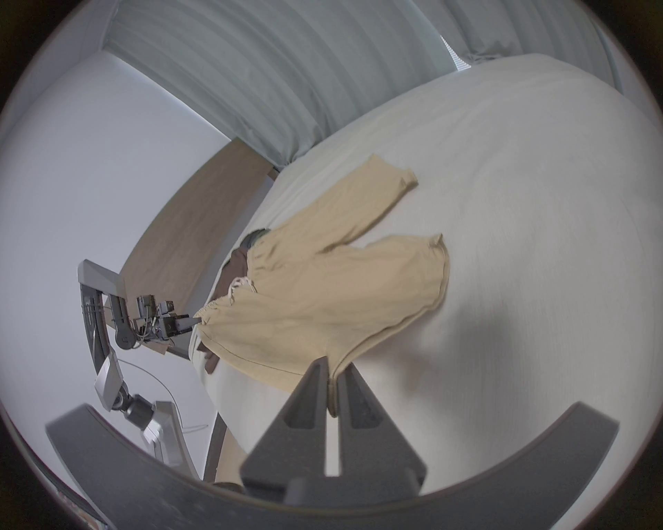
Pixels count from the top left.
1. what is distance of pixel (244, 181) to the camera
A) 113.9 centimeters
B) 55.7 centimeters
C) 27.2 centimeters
A) 113.9 centimeters
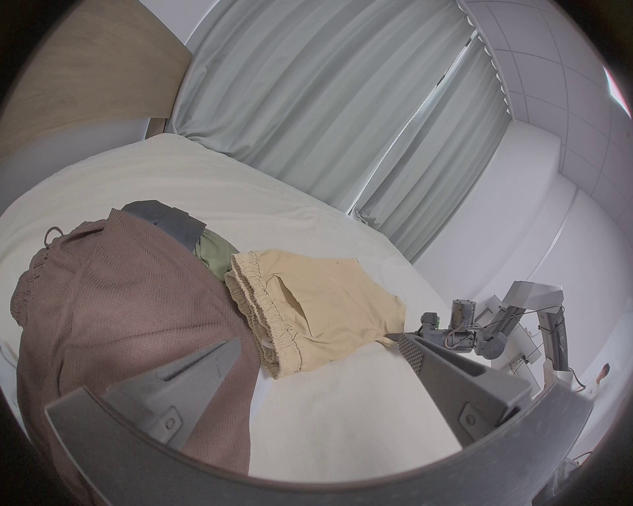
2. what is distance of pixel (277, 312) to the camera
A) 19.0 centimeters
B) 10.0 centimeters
A) 19.0 centimeters
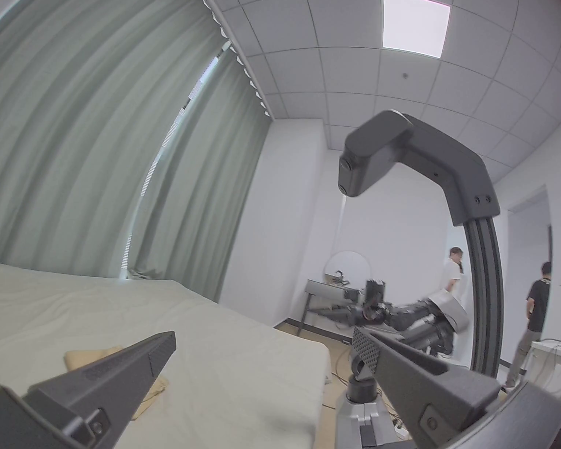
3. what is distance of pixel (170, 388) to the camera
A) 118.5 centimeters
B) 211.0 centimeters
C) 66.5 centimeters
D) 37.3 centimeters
D) 37.3 centimeters
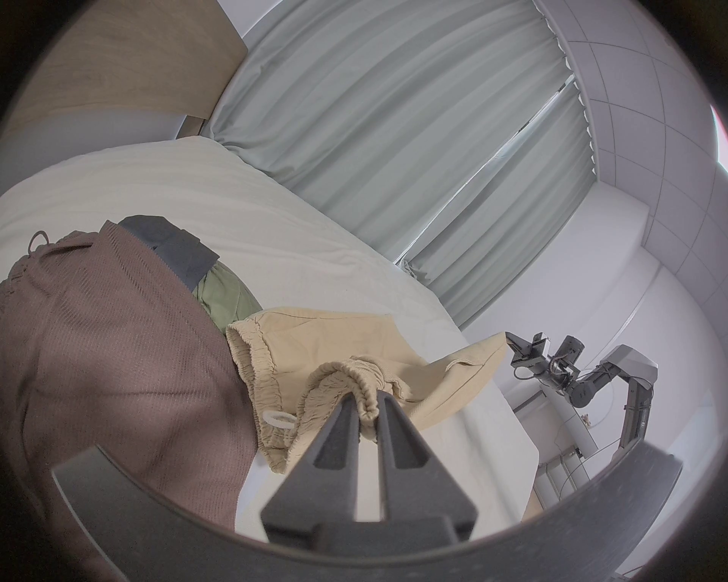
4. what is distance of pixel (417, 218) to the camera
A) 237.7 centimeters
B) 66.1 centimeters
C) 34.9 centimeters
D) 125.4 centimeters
D) 125.4 centimeters
